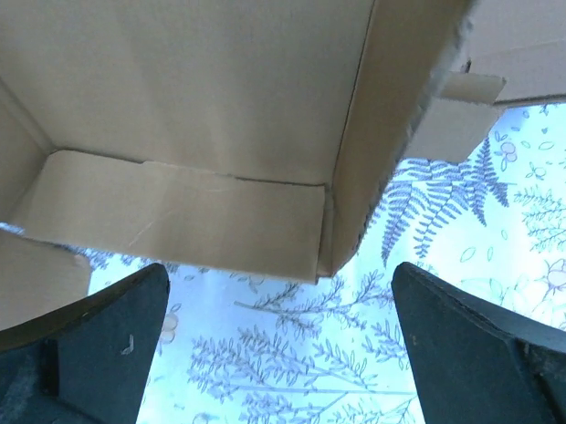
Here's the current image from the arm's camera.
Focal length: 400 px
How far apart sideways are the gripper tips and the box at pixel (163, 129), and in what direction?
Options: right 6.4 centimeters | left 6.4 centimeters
left 6.4 centimeters
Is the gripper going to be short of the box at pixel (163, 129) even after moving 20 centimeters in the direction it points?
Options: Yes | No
No
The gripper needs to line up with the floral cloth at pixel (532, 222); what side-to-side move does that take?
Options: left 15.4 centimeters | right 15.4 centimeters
right 15.4 centimeters
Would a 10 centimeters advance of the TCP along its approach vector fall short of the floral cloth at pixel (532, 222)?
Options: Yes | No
No
